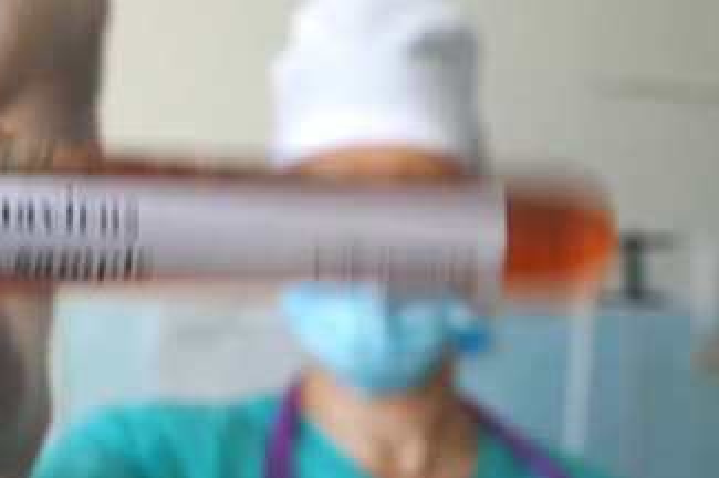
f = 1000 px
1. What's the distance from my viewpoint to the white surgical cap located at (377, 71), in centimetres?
approximately 80.8 cm
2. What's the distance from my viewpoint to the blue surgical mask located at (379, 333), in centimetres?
approximately 74.9 cm
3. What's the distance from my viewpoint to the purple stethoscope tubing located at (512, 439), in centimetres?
approximately 87.6 cm
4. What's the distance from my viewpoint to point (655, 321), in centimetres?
approximately 126.9 cm
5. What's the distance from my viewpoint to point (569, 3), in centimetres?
approximately 122.4 cm
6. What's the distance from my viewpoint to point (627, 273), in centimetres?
approximately 125.0 cm
